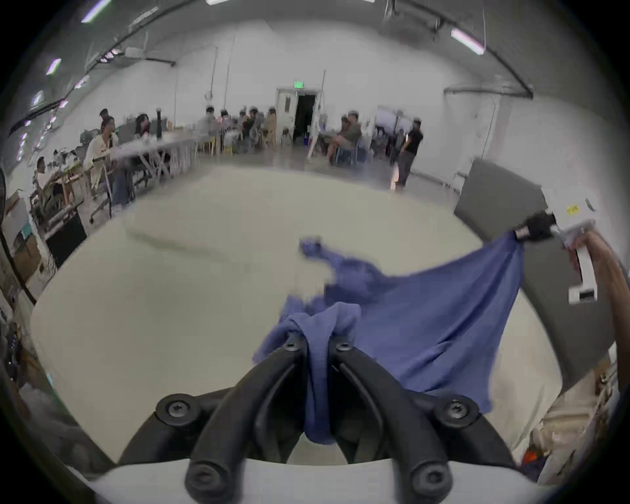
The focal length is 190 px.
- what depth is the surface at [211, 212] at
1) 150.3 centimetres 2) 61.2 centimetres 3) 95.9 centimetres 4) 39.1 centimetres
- 2) 61.2 centimetres
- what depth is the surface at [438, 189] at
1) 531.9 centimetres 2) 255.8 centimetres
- 1) 531.9 centimetres
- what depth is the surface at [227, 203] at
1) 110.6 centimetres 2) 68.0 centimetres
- 2) 68.0 centimetres
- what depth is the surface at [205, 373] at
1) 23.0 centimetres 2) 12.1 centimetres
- 1) 23.0 centimetres
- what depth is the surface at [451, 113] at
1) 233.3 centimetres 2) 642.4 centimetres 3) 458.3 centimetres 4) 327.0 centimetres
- 3) 458.3 centimetres
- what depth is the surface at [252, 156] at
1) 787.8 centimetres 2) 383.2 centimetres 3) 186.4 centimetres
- 2) 383.2 centimetres
